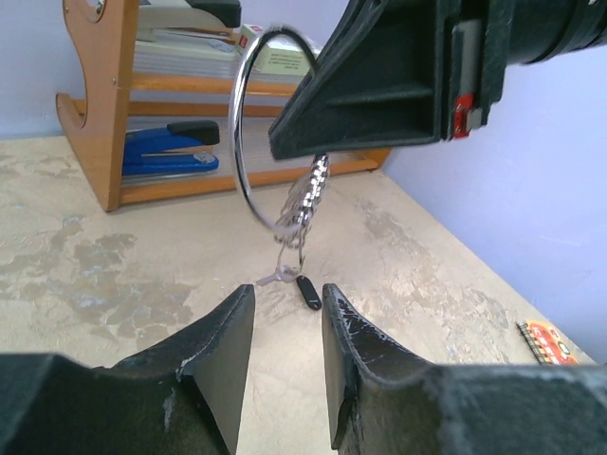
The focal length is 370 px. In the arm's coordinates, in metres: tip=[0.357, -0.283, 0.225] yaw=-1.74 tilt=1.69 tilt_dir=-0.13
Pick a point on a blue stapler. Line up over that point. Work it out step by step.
Blue stapler: at (171, 152)
Spot straight below the gripper: below the picture
Offset right in the picture ≈ -0.110 m
Offset up in the picture ≈ 0.331 m
Picture right, in the arm's axes = (cos(yaw), sin(yaw)) = (cos(-1.74), sin(-1.74)) = (-0.168, -0.986)
Picture up, in the arm's axes = (-sin(yaw), cos(yaw)) = (0.986, -0.168)
Move = offset right × picture right + offset up × picture up = -0.110 × (-0.168, -0.986) + 0.331 × (0.986, -0.168) = (0.345, 0.053) m
Goal = tip + move = (0.357, -0.283) + (0.345, 0.053) = (0.702, -0.230) m
Length of the move = √(0.345² + 0.053²) = 0.349 m
Already lined up (within 0.02 m)? 0.349 ≥ 0.02, so no
